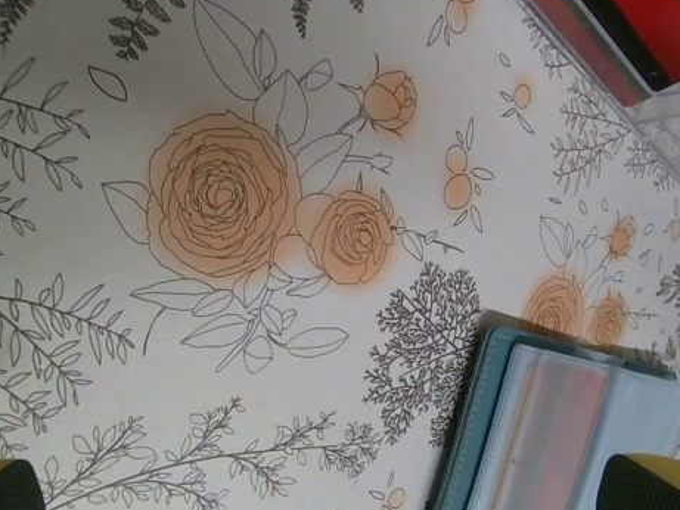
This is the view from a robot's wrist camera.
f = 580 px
- how far is pixel (400, 242) from pixel (605, 490) in real life
- 93 millimeters
- What distance is pixel (152, 177) from the camera at?
- 126 millimeters
- Of the two, pixel (605, 490) and pixel (400, 242), which one is farther back?
- pixel (400, 242)
- What is the true 3D distance from pixel (508, 224) to pixel (418, 372)?
- 60 millimeters
- what depth is pixel (584, 31) at
- 197 millimeters
- Please report the distance between the lens and pixel (508, 224).
- 202 millimeters
- How far into the scene is pixel (418, 372), counting from the camera?
- 186 millimeters
